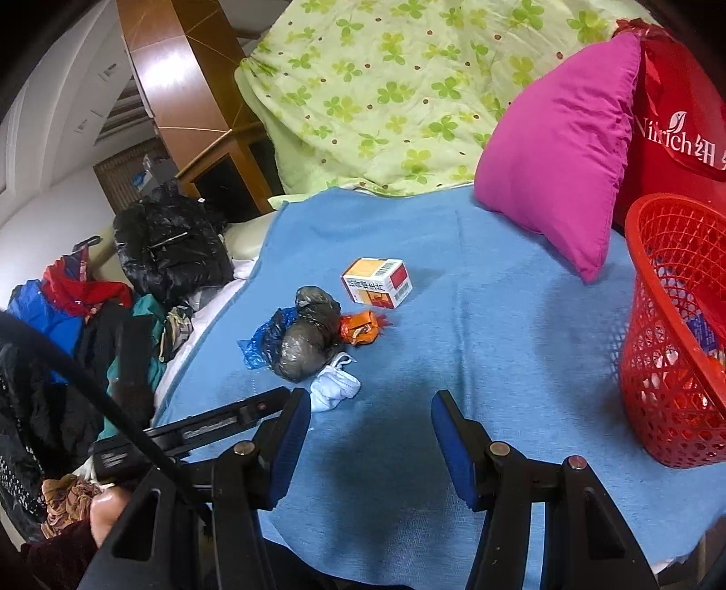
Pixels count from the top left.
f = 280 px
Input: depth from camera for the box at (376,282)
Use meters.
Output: Somewhere near 0.344 m.
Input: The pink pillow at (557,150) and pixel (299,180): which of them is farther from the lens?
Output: I think pixel (299,180).
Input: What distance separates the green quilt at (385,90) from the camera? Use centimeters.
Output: I'd say 73.3 cm.
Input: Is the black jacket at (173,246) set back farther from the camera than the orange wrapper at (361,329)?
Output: yes
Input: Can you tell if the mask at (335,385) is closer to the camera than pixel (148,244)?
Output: yes
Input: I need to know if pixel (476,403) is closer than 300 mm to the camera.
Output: yes
